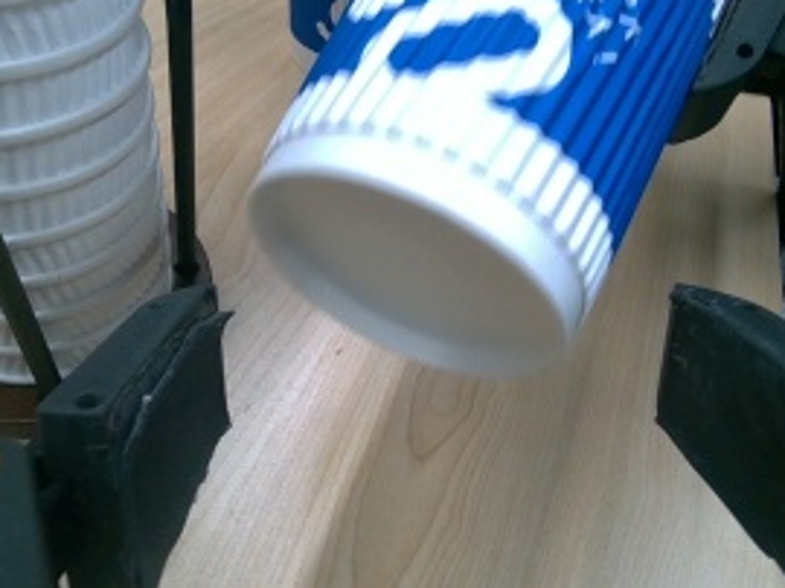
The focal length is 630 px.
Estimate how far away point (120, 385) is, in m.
0.07
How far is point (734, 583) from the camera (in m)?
0.20
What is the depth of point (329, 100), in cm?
8.8
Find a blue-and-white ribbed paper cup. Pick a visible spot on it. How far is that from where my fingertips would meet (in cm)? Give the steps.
Where the fingertips would meet: pixel (429, 330), depth: about 11.4 cm
Blue-and-white ribbed paper cup: pixel (472, 138), depth: about 8.1 cm
Forward = object depth - fingertip depth = 8.1 - 11.4 = -3.3 cm
Right of the fingertips: about 0.3 cm
Down from the fingertips: about -2.7 cm
Total distance = sqrt(forward^2 + right^2 + down^2) = sqrt((-3.3)^2 + 0.3^2 + (-2.7)^2) = 4.3 cm
